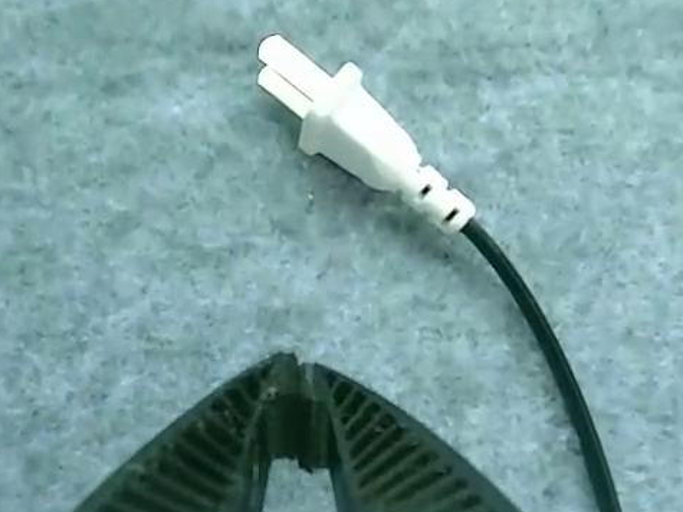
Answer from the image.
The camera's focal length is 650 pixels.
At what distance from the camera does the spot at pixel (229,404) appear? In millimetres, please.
106 millimetres
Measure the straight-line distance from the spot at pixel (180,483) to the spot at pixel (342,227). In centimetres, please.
6.7 centimetres
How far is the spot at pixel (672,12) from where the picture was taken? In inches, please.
6.0 inches
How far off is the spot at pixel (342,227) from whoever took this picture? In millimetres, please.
141 millimetres
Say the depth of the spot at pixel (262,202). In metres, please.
0.141 metres
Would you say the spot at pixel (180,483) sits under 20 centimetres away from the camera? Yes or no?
Yes
